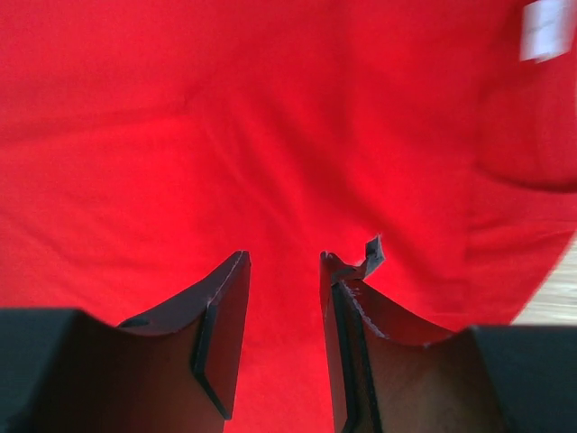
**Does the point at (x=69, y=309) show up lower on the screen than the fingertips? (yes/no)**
Yes.

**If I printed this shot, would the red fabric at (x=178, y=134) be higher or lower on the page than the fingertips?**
Higher.

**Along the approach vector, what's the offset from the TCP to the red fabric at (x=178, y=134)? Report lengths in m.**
Around 0.124 meters.

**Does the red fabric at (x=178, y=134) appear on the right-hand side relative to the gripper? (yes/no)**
No.

